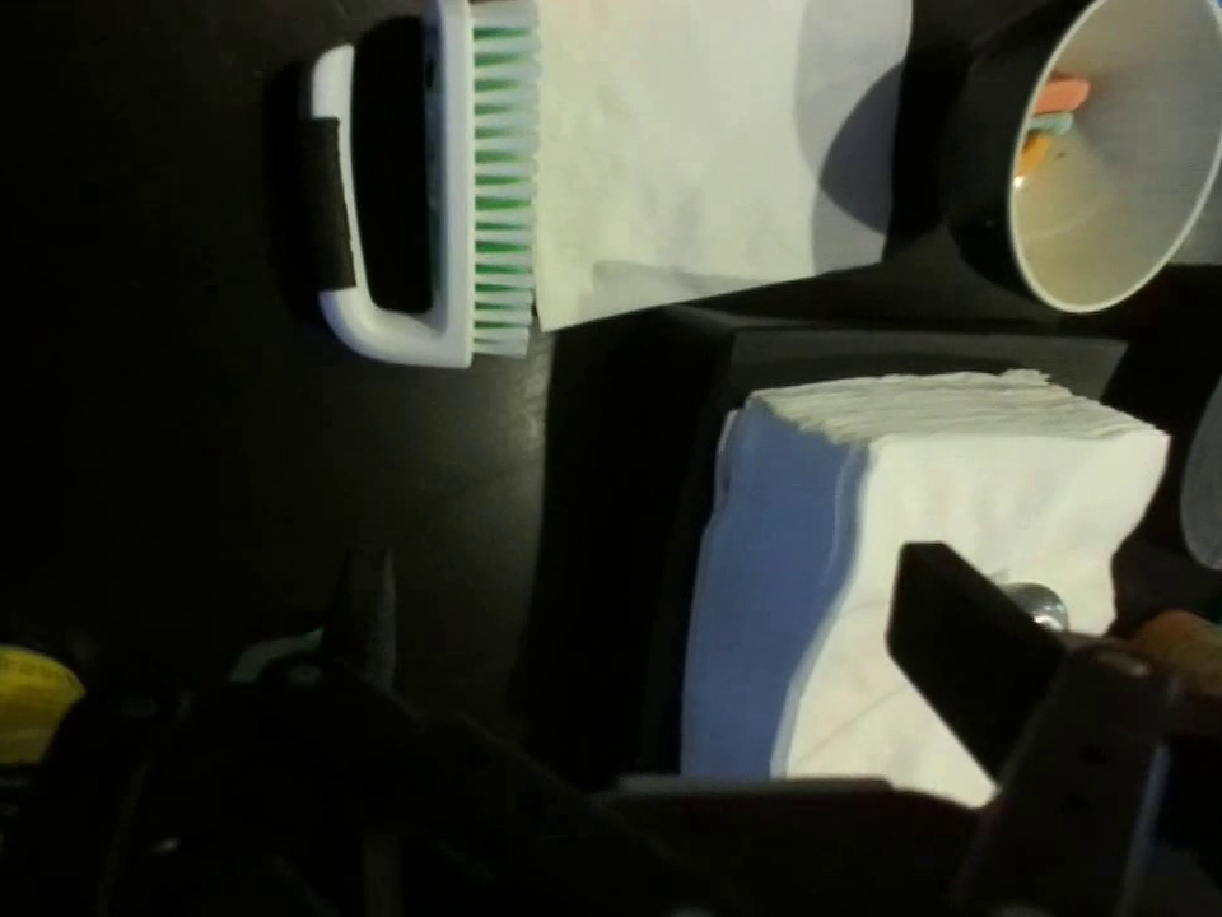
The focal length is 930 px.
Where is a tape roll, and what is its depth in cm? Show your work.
Position in the image: (1198, 377)
Edge pixels: (1193, 271), (1193, 558)
Span in the image = 558 − 271 = 287 px
Actual span ≈ 14.5 cm
Distance = focal length × actual span ÷ span in the image = 930 × 14.5 ÷ 287 = 47.0 cm
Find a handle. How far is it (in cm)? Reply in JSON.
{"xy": [390, 335], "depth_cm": 27.7}
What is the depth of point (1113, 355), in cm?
39.9
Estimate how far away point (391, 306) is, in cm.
30.0
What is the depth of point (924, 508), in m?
0.308
